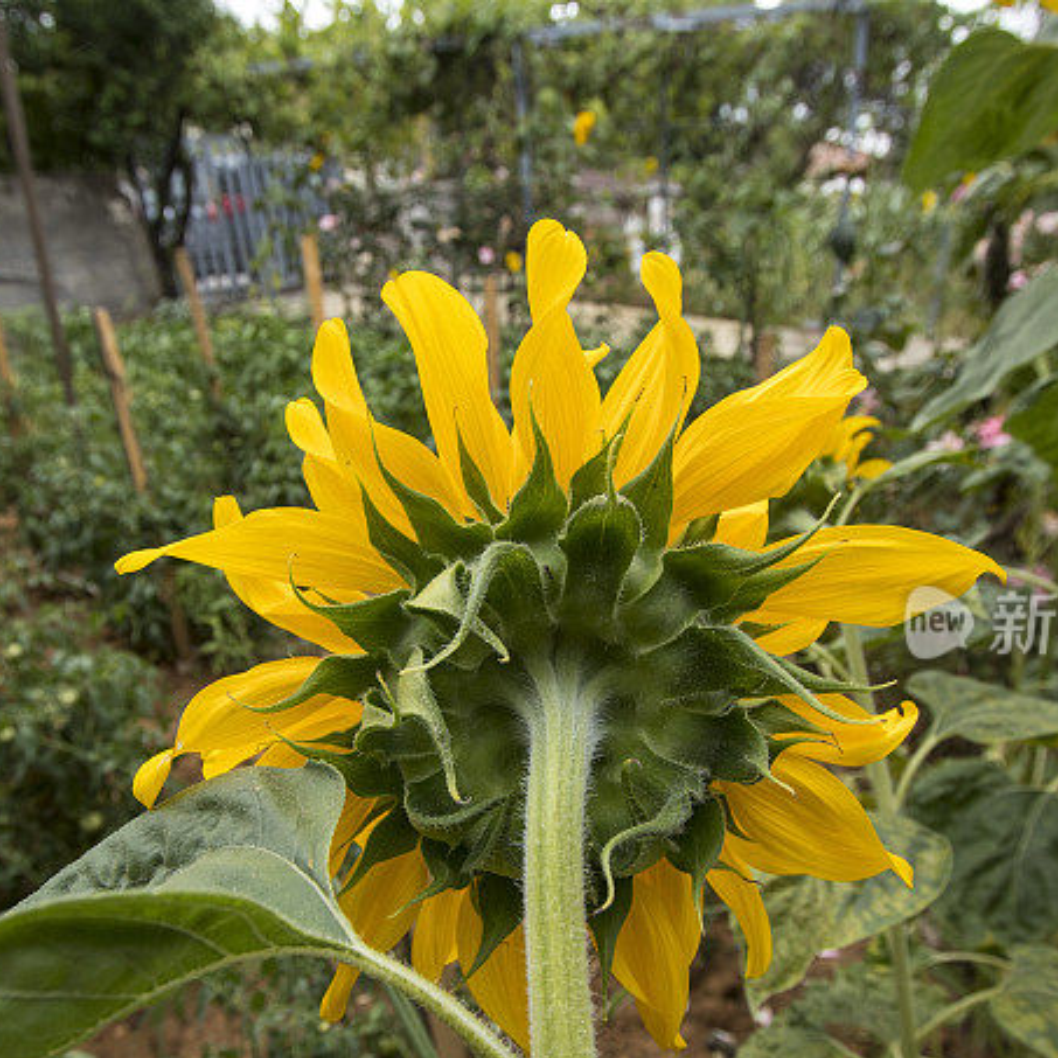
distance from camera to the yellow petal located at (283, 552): 0.322m
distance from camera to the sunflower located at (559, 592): 0.291m
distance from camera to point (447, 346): 0.324m
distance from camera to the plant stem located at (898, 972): 0.606m
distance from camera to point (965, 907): 0.694m
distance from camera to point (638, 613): 0.293m
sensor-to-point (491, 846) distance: 0.291m
